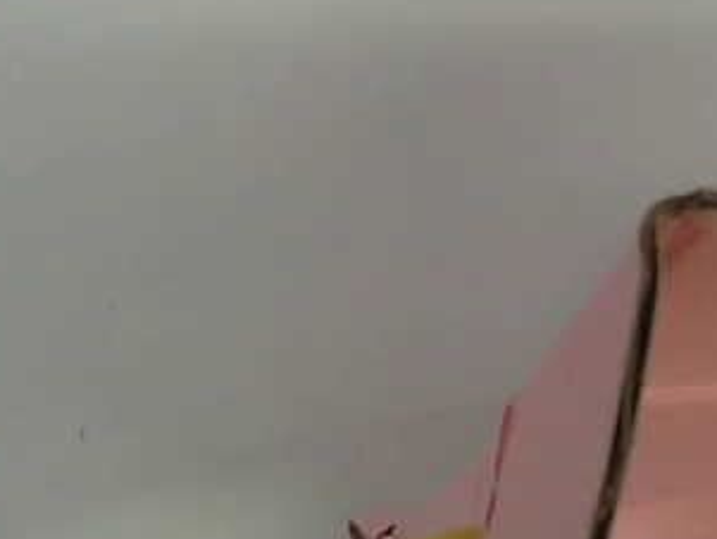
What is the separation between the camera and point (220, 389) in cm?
26.5

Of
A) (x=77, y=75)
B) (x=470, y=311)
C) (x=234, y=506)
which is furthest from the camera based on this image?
(x=77, y=75)

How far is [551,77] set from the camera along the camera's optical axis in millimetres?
321

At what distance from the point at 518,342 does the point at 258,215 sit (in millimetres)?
87

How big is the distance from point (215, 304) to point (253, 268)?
0.051 ft

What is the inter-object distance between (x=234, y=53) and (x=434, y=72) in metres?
0.067

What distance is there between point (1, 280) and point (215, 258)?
2.29 inches

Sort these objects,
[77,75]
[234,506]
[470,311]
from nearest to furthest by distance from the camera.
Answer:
[234,506] < [470,311] < [77,75]

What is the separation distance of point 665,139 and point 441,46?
85 mm

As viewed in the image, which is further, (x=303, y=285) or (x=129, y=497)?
(x=303, y=285)

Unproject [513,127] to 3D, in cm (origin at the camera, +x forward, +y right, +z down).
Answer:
(31.1, 5.2, -4.8)

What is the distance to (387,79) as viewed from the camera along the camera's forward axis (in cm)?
31.6

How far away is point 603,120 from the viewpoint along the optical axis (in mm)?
314

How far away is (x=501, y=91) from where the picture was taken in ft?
1.039

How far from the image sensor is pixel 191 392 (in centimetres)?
26.5

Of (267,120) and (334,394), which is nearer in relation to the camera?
(334,394)

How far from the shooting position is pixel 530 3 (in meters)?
0.336

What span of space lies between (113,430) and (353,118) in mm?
121

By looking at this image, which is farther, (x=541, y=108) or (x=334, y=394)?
(x=541, y=108)

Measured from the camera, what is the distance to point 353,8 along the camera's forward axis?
33.0 centimetres

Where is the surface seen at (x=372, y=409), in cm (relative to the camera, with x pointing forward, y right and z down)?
(26.5, 0.5, 3.9)

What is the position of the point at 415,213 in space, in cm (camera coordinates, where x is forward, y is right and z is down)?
(29.4, 1.8, -1.8)

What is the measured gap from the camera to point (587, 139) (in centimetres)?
31.0
